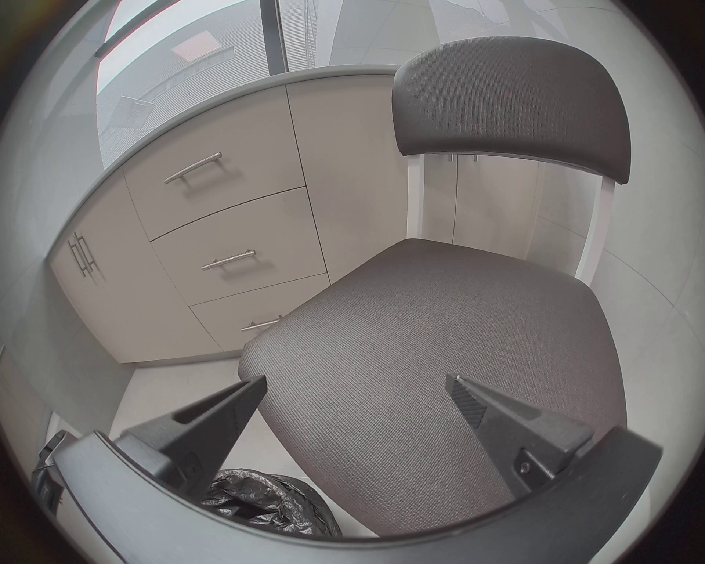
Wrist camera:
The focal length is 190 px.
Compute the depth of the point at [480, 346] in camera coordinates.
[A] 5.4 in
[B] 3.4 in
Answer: A
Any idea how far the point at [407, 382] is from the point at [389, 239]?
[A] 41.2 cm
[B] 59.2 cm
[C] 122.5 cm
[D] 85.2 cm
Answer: A
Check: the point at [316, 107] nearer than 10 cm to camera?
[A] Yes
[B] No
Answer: B
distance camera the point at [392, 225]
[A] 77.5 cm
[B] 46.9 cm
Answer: B
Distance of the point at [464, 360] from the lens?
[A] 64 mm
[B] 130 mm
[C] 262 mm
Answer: B
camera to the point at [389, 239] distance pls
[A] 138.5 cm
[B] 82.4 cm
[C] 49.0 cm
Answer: C
